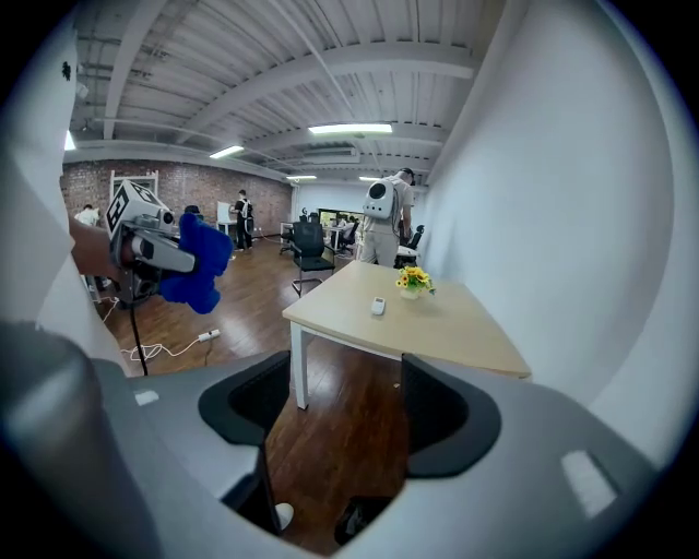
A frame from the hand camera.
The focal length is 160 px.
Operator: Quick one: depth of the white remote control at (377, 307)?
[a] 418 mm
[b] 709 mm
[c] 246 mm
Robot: b
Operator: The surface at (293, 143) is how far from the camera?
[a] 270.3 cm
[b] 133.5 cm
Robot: a
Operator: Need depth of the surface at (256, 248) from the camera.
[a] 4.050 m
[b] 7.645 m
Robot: a
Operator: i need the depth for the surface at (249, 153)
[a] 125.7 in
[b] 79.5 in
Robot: a
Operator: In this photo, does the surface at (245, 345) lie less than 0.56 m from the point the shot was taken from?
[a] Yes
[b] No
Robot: b
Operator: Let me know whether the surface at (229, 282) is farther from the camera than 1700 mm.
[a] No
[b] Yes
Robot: b
